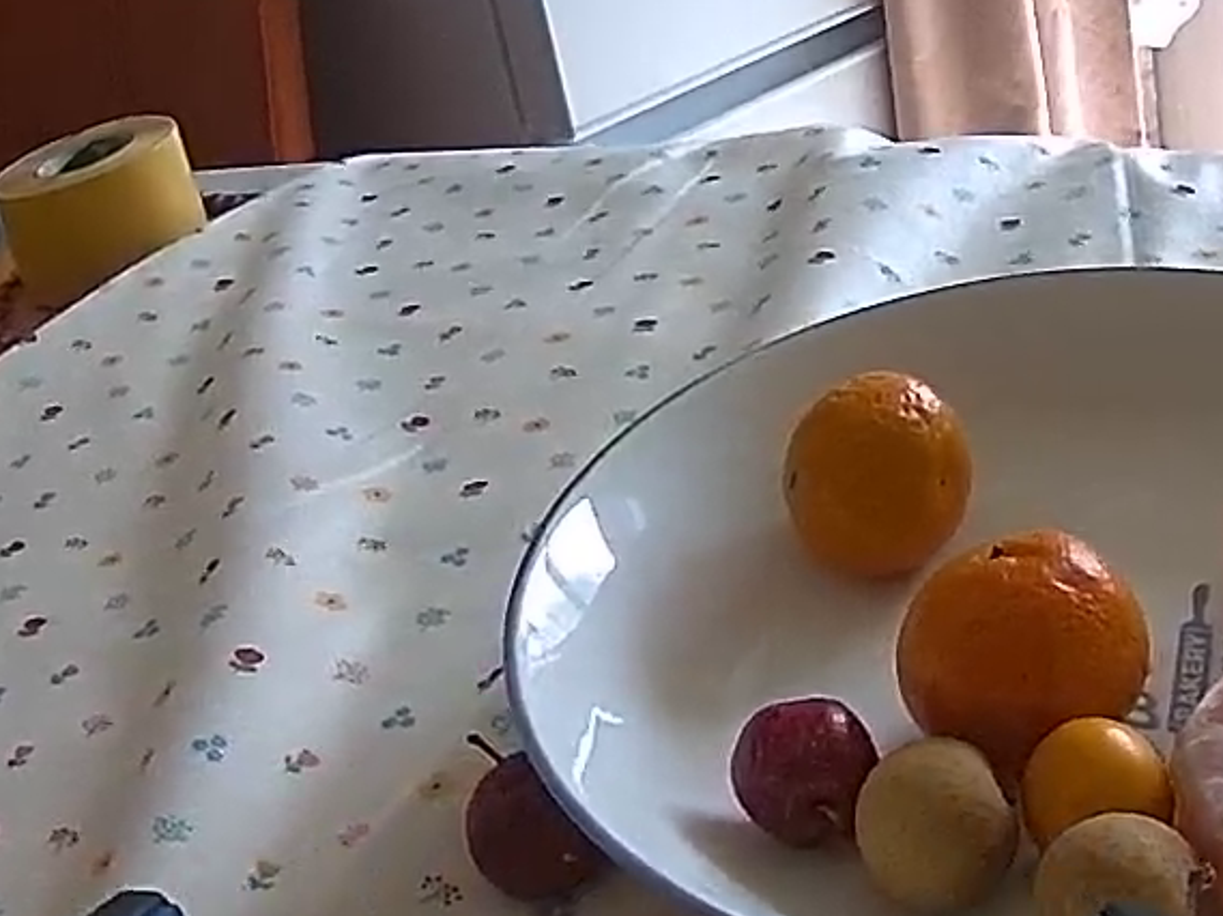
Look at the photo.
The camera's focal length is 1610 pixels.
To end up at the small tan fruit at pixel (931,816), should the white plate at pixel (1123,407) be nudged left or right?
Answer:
left
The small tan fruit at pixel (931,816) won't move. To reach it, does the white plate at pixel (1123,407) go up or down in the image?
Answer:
down
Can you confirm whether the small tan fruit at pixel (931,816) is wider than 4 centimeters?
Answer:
nope
